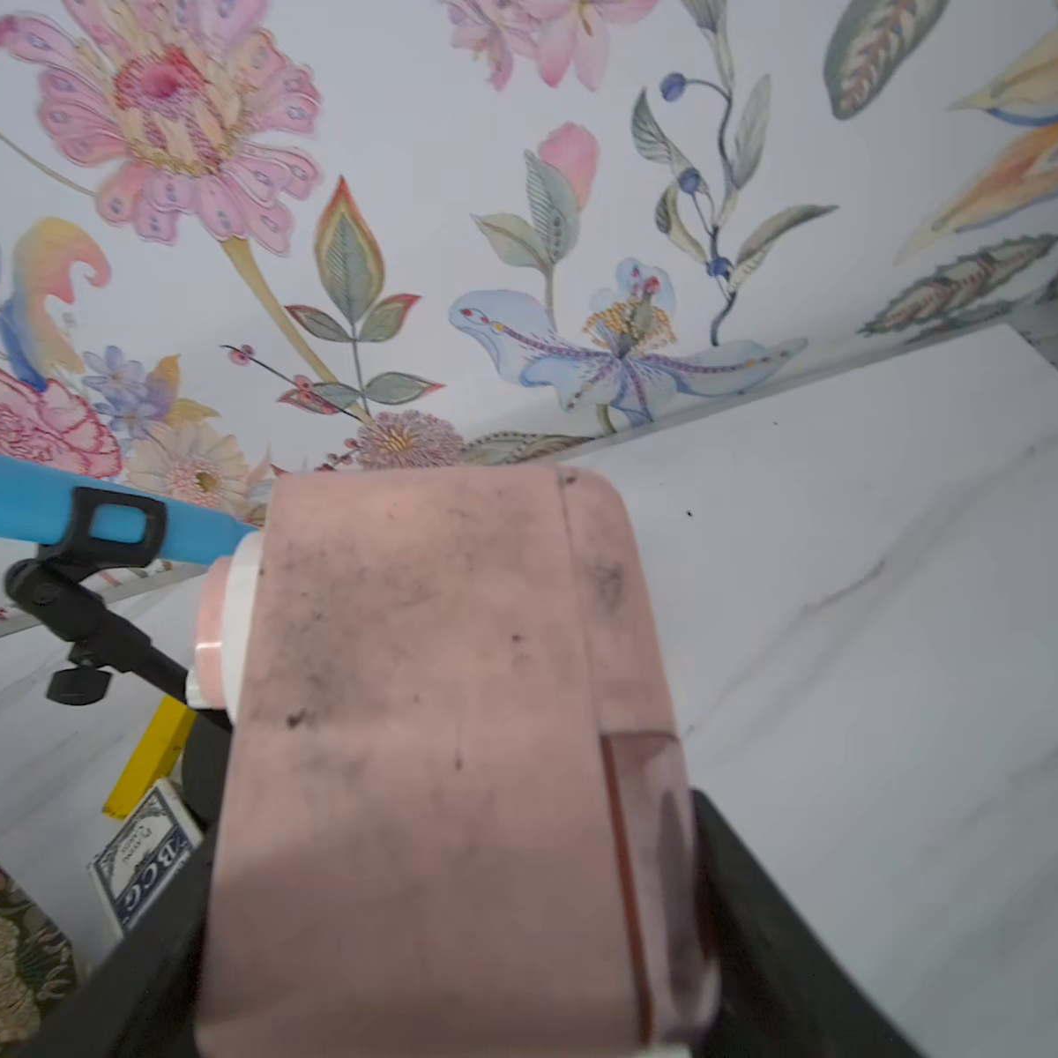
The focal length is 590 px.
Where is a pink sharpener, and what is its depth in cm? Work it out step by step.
Position in the image: (428, 733)
Edge pixels: (229, 762), (685, 760)
Size in pixels = √((685 - 229)² + (762 - 760)²) = 456 px
Physical size ≈ 6.0 cm
Depth = focal length × physical size / size in pixels = 590 × 6.0 / 456 = 7.8 cm
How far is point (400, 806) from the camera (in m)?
0.07
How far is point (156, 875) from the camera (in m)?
0.35
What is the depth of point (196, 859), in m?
0.08
